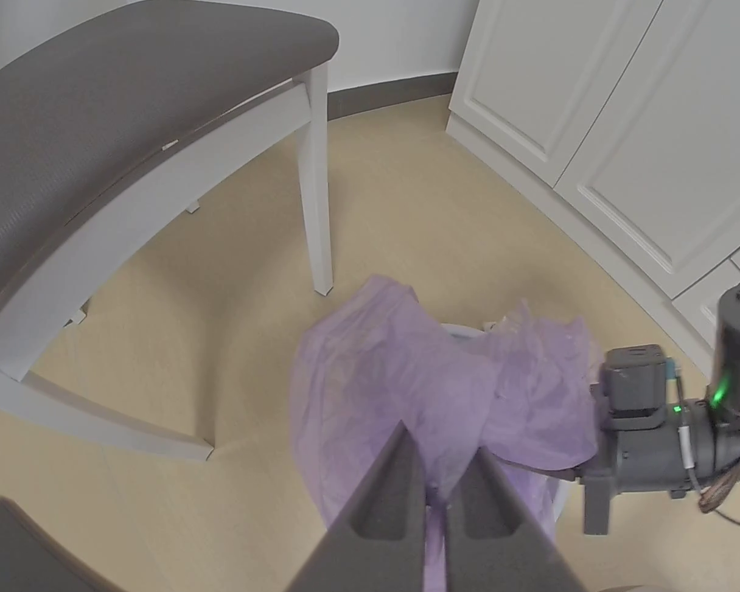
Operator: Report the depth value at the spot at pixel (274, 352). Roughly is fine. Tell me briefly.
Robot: Depth: 525mm.
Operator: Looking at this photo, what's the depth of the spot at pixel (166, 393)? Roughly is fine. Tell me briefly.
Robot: Roughly 475mm from the viewpoint.
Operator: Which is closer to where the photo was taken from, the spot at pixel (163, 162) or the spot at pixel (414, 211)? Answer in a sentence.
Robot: The spot at pixel (163, 162) is the nearer one.
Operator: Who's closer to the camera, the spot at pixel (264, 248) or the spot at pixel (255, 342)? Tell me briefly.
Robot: The spot at pixel (255, 342).
